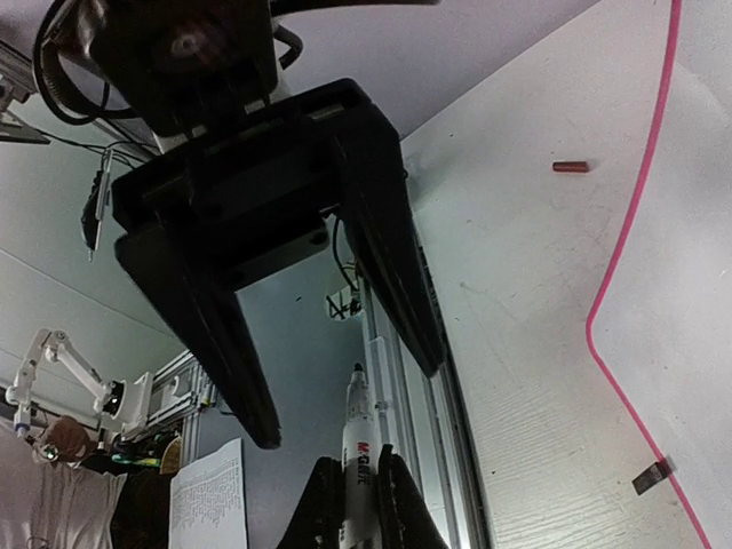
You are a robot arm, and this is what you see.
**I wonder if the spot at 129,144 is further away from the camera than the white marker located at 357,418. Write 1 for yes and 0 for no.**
1

